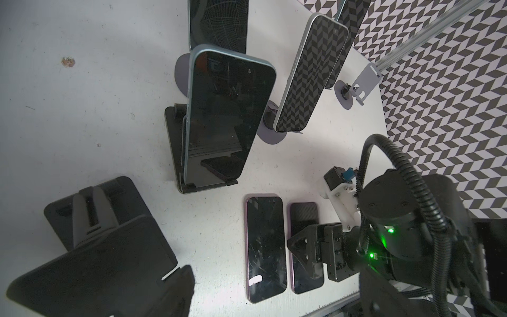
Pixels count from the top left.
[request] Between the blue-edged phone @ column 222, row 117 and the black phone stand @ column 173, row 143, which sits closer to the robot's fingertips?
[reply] The blue-edged phone.
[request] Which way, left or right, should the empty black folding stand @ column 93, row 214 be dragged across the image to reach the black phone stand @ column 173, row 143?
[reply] Right.
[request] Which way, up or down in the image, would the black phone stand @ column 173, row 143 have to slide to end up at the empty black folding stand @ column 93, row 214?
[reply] Down.
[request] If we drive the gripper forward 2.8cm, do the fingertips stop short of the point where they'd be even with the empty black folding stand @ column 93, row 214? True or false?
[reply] True.
